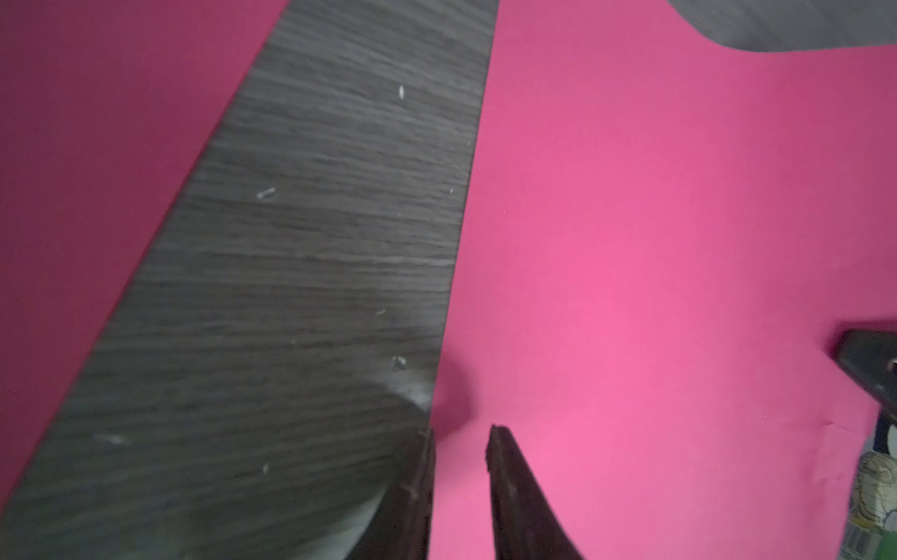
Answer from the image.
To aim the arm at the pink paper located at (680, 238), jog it 0.09 metres to the right and 0.04 metres up.
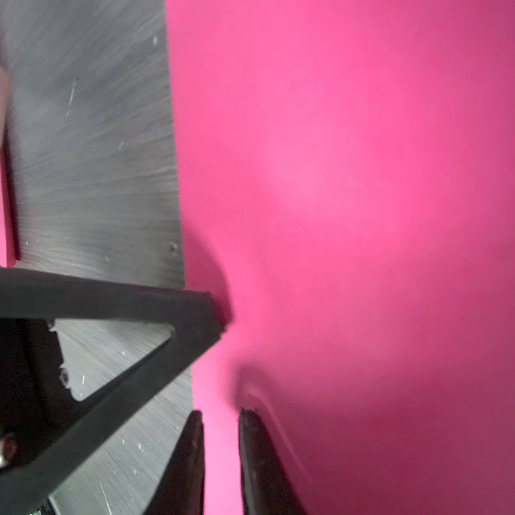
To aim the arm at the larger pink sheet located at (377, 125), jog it 0.03 metres to the right and 0.08 metres up.
